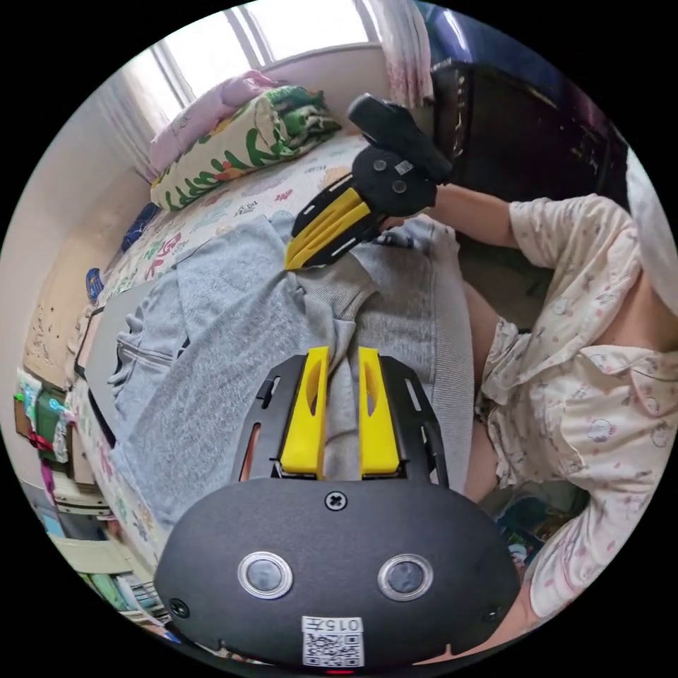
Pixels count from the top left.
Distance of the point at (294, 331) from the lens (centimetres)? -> The camera is 34.2 cm from the point at (294, 331).
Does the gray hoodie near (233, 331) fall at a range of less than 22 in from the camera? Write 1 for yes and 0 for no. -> 1
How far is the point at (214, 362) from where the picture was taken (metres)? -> It's 0.350 m away.
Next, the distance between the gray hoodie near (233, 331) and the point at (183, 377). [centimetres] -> Somewhere around 16.4 cm.
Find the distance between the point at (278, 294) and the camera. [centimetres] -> About 37.9 cm from the camera.
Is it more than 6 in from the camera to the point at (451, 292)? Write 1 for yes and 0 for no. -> 1
